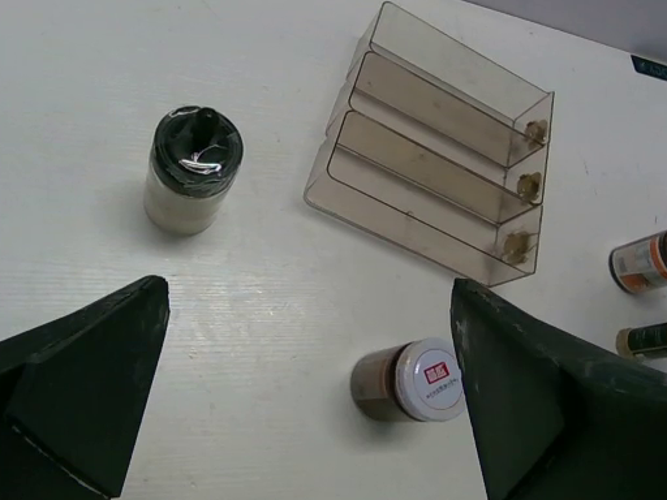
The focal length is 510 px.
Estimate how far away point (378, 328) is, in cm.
48.1
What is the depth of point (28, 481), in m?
0.081
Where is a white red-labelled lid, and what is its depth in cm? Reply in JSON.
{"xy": [429, 376], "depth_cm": 37.6}
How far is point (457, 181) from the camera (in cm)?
57.8
